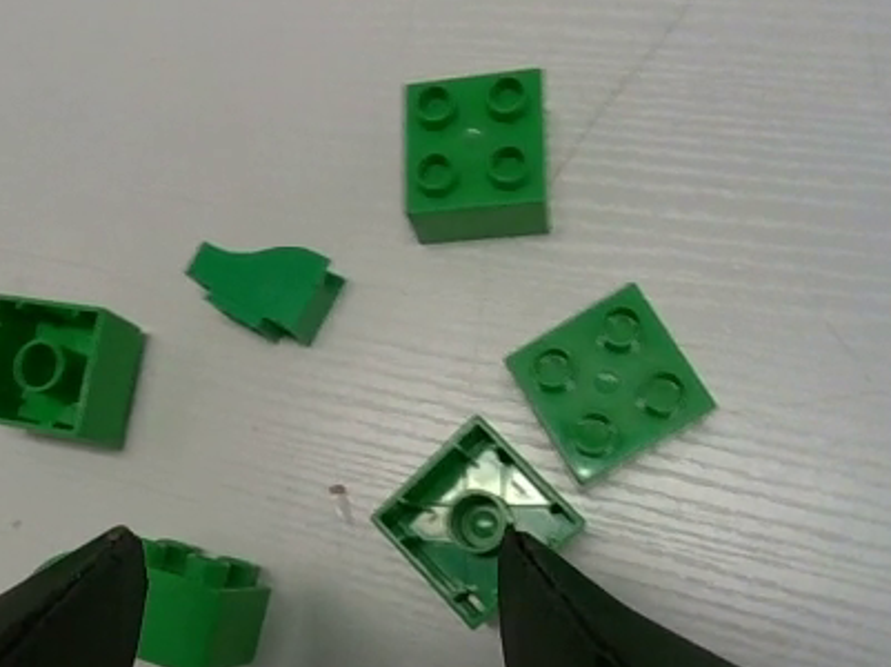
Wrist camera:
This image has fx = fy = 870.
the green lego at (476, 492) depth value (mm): 179
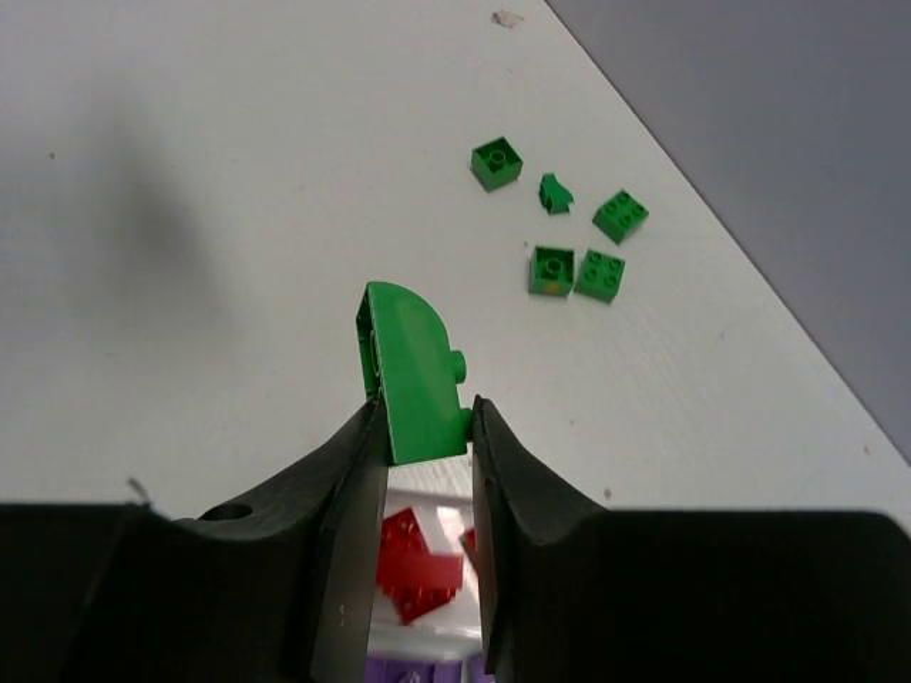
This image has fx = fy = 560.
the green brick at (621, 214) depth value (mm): 459
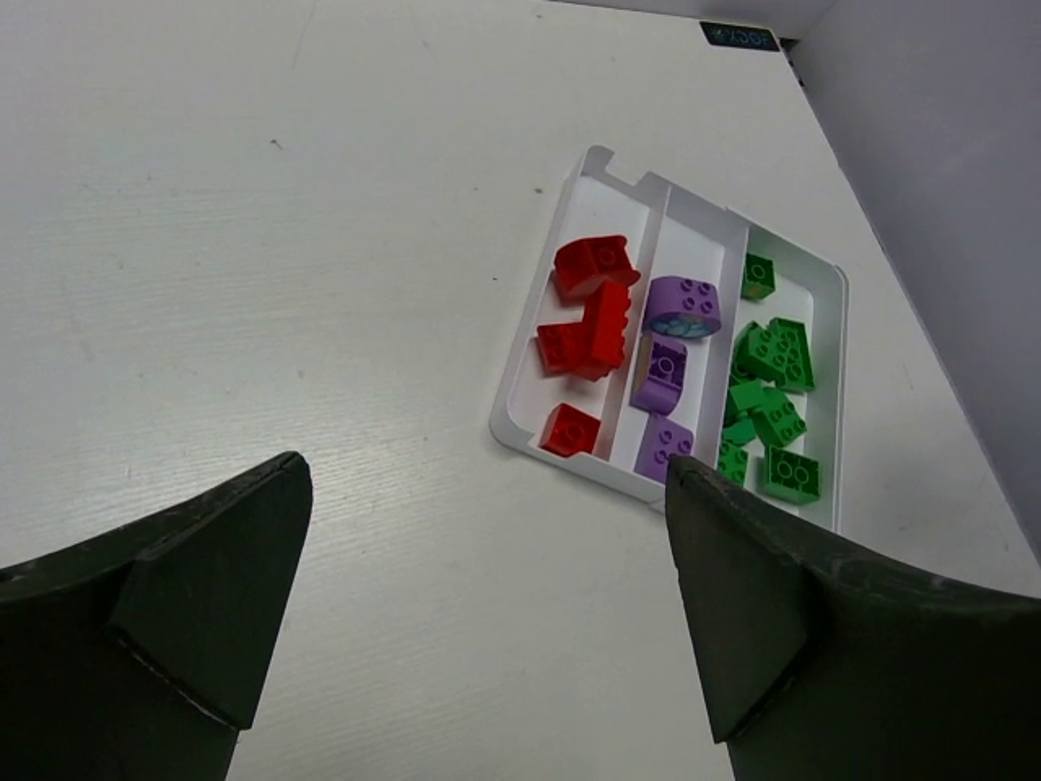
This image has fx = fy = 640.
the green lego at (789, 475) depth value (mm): 482
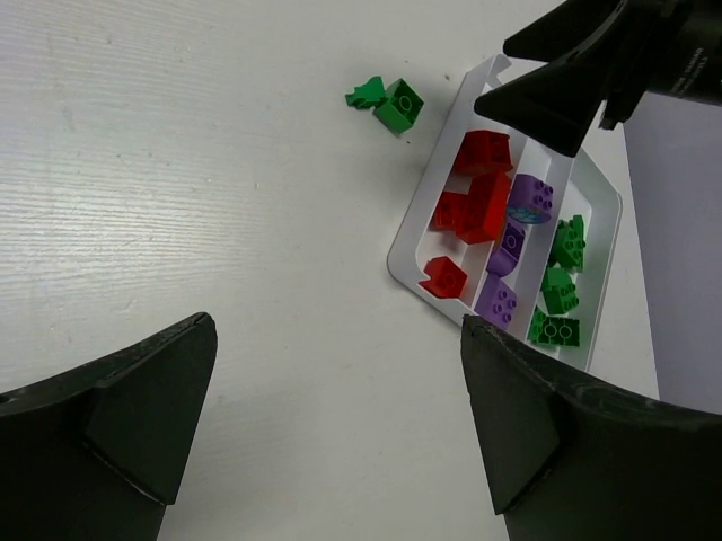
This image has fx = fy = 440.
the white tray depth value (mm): 569
